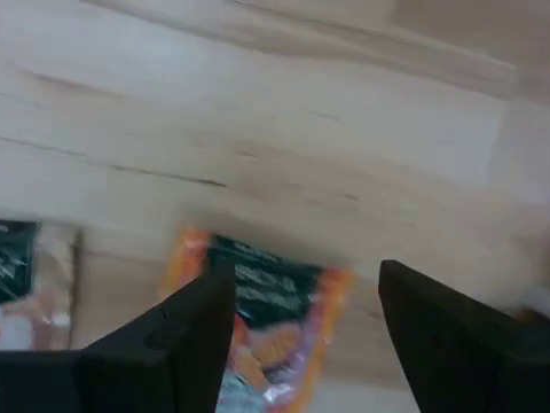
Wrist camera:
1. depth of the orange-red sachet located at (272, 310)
5.4 in.
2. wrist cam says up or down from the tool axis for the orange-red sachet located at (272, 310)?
Down.
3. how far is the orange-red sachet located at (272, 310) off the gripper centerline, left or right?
Left by 0.4 in.
